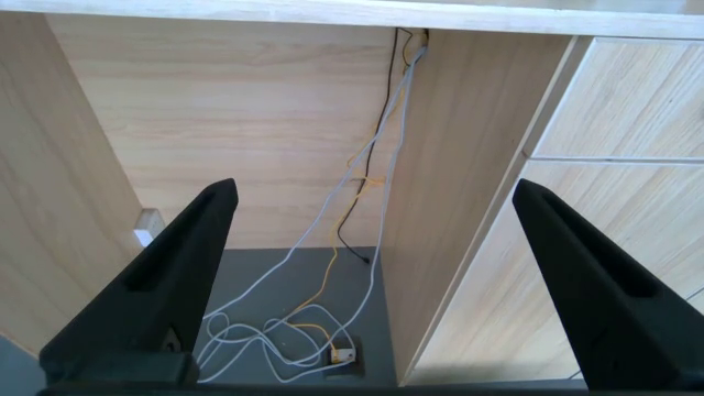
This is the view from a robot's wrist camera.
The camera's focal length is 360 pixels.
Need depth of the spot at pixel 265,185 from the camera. The spot at pixel 265,185 has a depth from the camera of 105.6 centimeters.
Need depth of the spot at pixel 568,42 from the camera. Measured from the camera, the spot at pixel 568,42 is 31.2 centimeters away.
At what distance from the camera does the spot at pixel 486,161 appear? Looking through the camera, the spot at pixel 486,161 is about 47.2 centimeters away.
